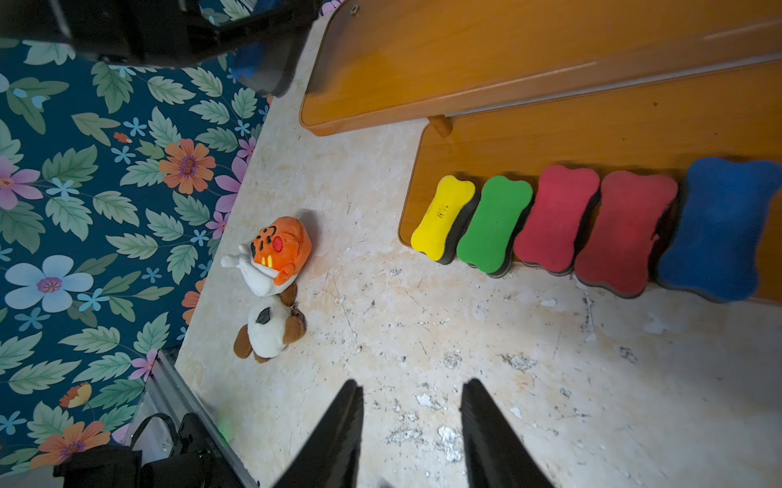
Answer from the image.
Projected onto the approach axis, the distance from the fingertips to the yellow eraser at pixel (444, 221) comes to fifteen centimetres.
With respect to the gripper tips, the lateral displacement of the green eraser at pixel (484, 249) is six centimetres right.
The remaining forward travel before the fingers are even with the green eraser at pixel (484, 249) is twelve centimetres.
